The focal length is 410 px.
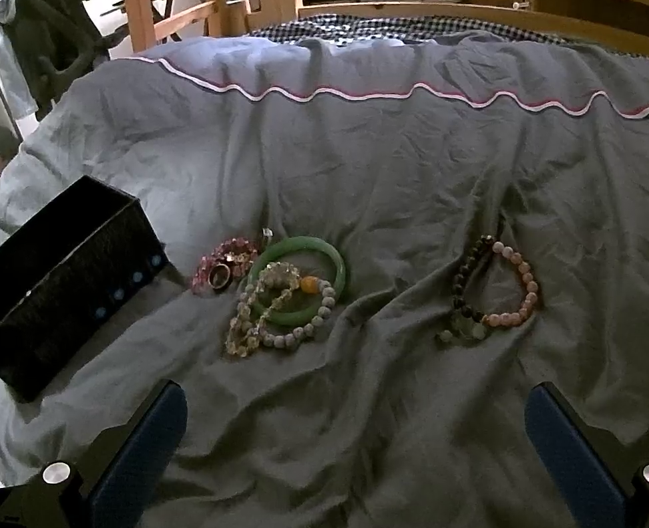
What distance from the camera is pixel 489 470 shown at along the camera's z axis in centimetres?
16.8

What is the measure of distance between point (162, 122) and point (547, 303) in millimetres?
440

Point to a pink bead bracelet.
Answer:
(222, 270)

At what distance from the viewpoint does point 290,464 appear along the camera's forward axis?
0.639 feet

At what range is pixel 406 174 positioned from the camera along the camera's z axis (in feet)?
1.087

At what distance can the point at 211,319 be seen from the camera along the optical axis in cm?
28.5

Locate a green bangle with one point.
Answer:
(340, 269)

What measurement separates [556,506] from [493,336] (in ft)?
0.365

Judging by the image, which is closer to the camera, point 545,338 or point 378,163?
point 545,338

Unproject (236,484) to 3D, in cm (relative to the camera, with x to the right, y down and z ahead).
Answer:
(-4.8, 11.5, 19.1)

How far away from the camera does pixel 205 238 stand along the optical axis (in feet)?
1.104

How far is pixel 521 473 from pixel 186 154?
417 millimetres

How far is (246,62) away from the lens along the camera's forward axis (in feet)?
1.803

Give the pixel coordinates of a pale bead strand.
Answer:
(298, 333)

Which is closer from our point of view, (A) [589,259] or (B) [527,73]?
(A) [589,259]

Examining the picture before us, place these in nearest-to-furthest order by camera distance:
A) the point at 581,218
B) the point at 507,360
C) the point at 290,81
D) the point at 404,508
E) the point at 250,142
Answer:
the point at 404,508
the point at 507,360
the point at 581,218
the point at 250,142
the point at 290,81

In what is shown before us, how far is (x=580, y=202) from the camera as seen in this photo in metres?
0.277

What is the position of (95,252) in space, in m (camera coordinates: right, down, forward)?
(-0.170, -0.009, 0.272)

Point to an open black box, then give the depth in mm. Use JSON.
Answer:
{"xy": [64, 283], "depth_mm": 257}

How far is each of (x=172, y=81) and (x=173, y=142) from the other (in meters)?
0.111

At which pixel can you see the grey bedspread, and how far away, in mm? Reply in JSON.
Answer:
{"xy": [558, 190], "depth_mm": 295}

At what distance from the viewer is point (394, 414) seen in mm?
205
